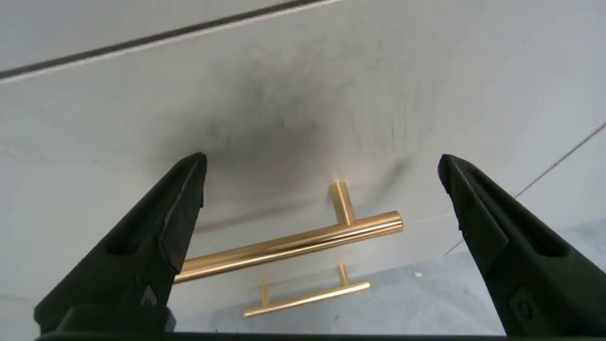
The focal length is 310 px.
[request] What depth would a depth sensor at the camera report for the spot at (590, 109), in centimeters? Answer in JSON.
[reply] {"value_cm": 16.0}
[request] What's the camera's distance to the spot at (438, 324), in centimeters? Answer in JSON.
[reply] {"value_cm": 54.4}
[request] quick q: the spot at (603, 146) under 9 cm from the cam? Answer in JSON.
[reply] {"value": false}
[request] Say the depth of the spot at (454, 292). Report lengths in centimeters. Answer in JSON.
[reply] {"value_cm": 56.2}
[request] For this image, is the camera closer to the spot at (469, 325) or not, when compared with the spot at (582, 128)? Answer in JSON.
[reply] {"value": false}
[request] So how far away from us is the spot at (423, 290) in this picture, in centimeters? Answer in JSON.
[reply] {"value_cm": 57.1}
